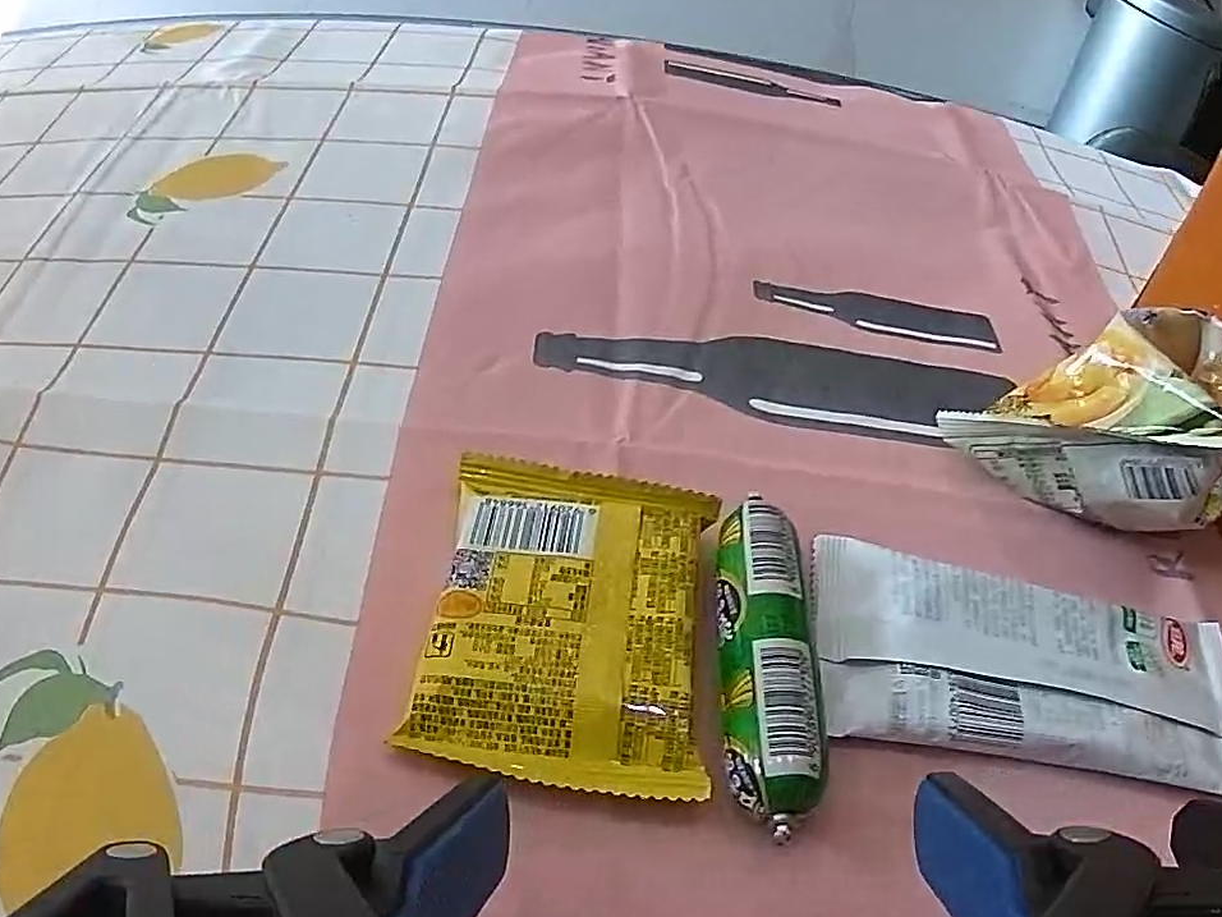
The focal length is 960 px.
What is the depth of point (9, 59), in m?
0.384
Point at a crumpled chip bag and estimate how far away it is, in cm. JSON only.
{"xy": [1142, 421], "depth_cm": 25.2}
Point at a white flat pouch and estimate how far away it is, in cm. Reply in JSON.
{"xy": [1025, 665], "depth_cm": 24.8}
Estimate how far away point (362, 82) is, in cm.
40.2
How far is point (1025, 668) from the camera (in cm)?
24.8
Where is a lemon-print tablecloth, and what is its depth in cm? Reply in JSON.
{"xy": [68, 349], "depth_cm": 25.8}
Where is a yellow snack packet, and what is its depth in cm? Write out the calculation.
Position in the image: (555, 633)
Opposite edges: (435, 607), (695, 651)
Apparent size = √((695 − 435)² + (651 − 607)²) = 264 px
True size ≈ 6.3 cm
Distance from the camera = focal length × true size ÷ apparent size = 960 × 6.3 ÷ 264 = 22.9 cm
